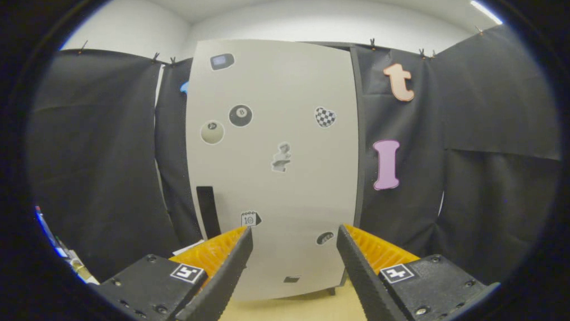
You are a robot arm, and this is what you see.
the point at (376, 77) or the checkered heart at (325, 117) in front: the checkered heart at (325, 117)
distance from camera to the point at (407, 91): 790 mm
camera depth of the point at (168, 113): 974 mm
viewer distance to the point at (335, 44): 358 mm
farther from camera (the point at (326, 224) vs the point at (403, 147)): the point at (403, 147)
